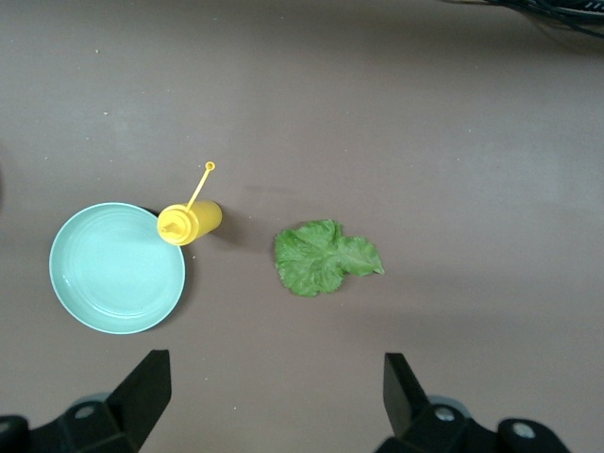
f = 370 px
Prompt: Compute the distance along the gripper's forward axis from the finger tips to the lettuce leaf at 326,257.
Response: 39.1 cm

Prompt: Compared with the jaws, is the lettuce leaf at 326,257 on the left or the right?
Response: right

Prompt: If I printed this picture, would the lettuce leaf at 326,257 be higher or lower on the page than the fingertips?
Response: higher

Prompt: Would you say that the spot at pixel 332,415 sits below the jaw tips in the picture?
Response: yes

